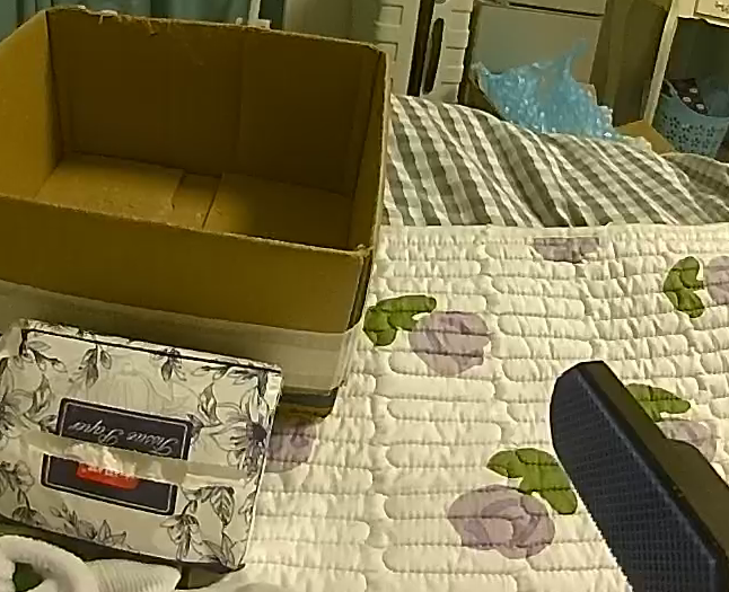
Operator: Can you tell how far the open cardboard box at (154, 180) is from the camera? (in centimetres) Return JSON.
Robot: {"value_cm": 43.3}
Operator: Identify whichever of the floral tissue box at (131, 440) and the spot at (333, 504) lies farther from the camera. Return JSON.
Robot: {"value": "spot at (333, 504)"}
Operator: In this image, which is closer: the spot at (244, 568) or the spot at (345, 414)? Return JSON.
Robot: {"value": "spot at (244, 568)"}
Operator: Distance of the spot at (335, 169) from the lens? (in centimetres) Return JSON.
Robot: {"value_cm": 44.0}
